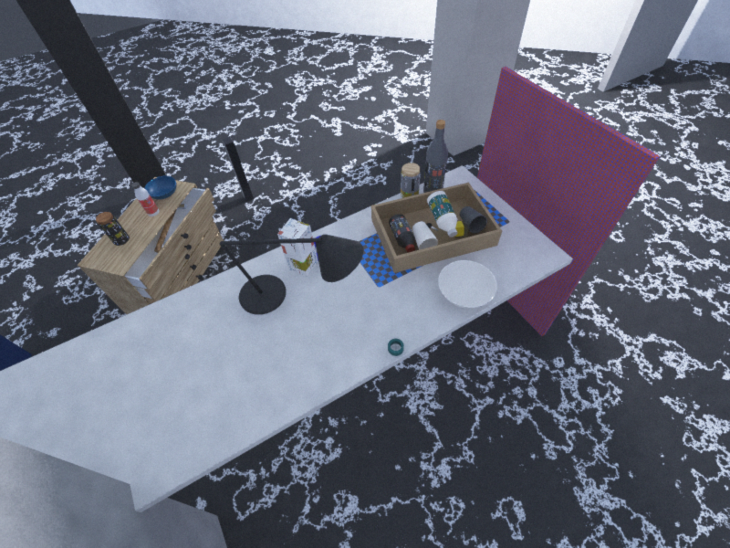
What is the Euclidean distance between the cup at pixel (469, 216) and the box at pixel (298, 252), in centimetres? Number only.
60

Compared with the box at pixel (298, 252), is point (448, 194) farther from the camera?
Yes

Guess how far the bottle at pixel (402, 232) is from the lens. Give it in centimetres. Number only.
138

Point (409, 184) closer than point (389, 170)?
Yes

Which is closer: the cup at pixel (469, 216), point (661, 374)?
cup at pixel (469, 216)

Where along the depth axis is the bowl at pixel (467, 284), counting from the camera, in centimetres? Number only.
131

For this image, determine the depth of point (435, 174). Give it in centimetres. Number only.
148

